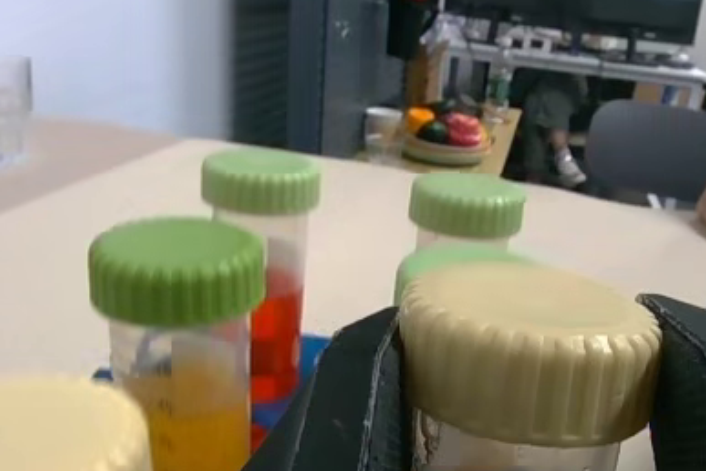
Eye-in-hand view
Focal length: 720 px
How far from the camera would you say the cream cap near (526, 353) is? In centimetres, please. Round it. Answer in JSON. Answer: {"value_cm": 8}
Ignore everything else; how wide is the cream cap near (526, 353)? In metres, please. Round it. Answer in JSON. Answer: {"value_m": 0.03}
